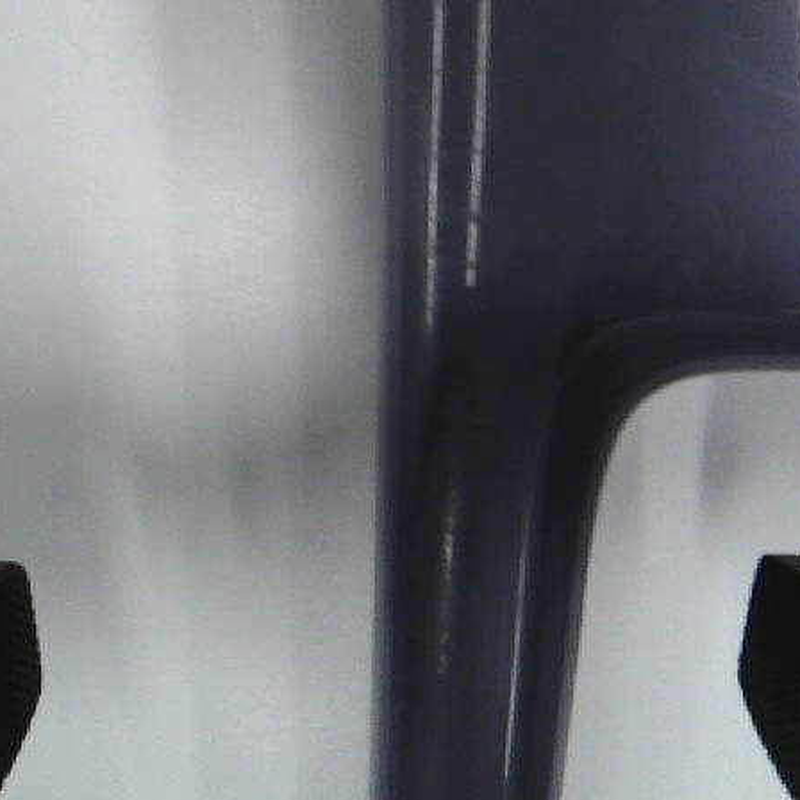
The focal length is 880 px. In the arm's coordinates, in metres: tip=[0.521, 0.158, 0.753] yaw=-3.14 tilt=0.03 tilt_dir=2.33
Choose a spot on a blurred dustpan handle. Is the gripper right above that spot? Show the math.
Blurred dustpan handle: at (470, 538)
Where the gripper would land: (383, 488)
Gap right in the picture ~ 0.016 m
Gap up in the picture ~ -0.009 m
Picture right, in the arm's axes = (cos(yaw), sin(yaw)) = (cos(-3.14), sin(-3.14)) = (-1.000, -0.002)
Picture up, in the arm's axes = (-sin(yaw), cos(yaw)) = (0.002, -1.000)
Move = gap right * picture right + gap up * picture up = 0.016 * (-1.000, -0.002) + (-0.009) * (0.002, -1.000) = (-0.016, 0.009) m
Goal = tip + move = (0.521, 0.158) + (-0.016, 0.009) = (0.505, 0.167) m
Distance to move = sqrt((-0.016)**2 + 0.009**2) = 0.018 m
Lined up (within 0.02 m)? 0.018 < 0.02, so yes
